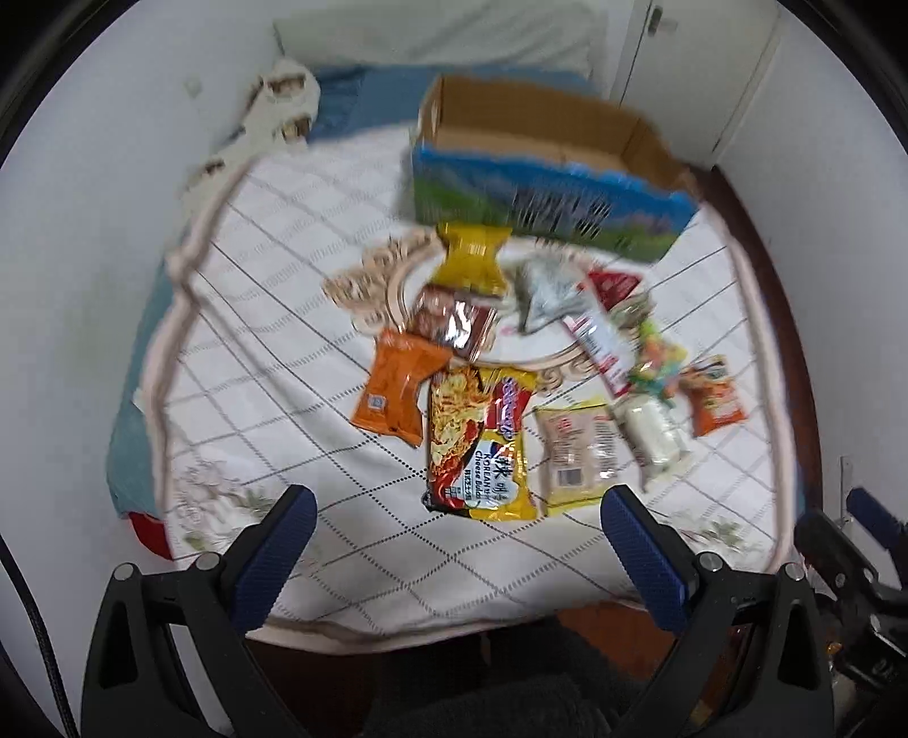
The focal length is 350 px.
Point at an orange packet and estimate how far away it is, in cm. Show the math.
Pixel: (398, 390)
Endpoints: (384, 435), (419, 336)
Apparent size = √((419 − 384)² + (435 − 336)²) = 105 px
True size ≈ 10.0 cm
Distance = focal length × true size ÷ apparent size = 350 × 10.0 ÷ 105 = 33.3 cm
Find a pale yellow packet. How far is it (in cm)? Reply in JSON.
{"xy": [579, 448], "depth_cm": 33.2}
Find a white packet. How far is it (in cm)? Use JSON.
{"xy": [652, 431], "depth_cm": 32.7}
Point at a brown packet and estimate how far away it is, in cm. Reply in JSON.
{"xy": [454, 324], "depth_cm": 33.8}
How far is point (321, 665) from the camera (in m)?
0.80
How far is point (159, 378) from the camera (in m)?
0.29
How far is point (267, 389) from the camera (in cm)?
31.7
